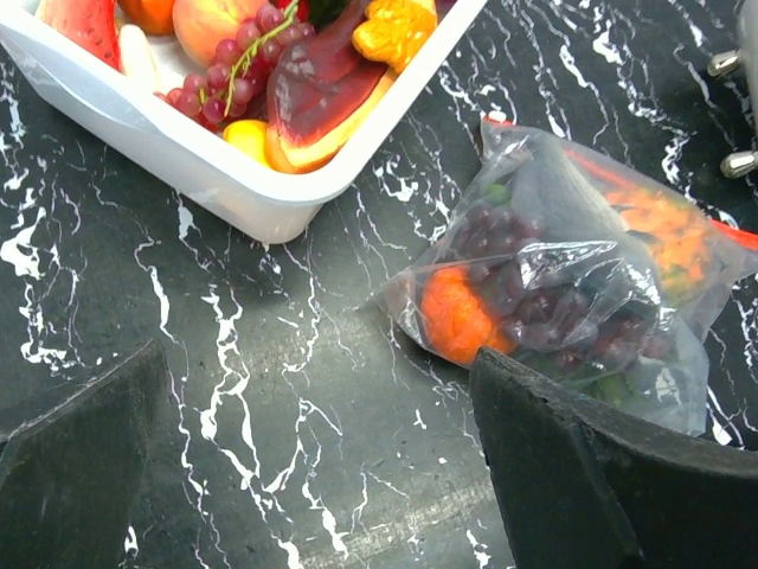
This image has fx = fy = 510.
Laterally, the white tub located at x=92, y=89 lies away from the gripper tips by 13.2 cm to the left.
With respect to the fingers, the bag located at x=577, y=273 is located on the right.
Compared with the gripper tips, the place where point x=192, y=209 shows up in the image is higher.
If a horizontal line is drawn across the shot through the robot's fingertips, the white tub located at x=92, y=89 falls above it.
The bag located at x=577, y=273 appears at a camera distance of 32.1 cm.
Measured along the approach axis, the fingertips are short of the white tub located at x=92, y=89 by 19.5 cm.
